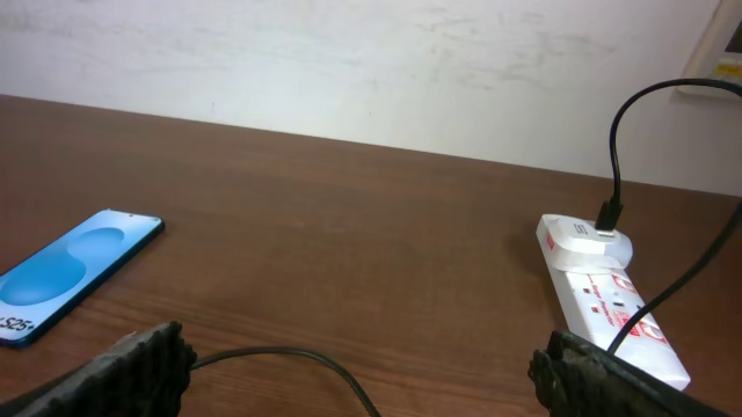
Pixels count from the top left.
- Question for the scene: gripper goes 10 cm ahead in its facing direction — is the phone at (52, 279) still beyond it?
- Yes.
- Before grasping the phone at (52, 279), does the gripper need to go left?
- Yes.
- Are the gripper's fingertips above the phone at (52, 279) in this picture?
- No.
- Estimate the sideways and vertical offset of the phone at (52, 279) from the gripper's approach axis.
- 25.7 cm left, 10.8 cm down.
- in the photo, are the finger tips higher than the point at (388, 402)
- Yes.
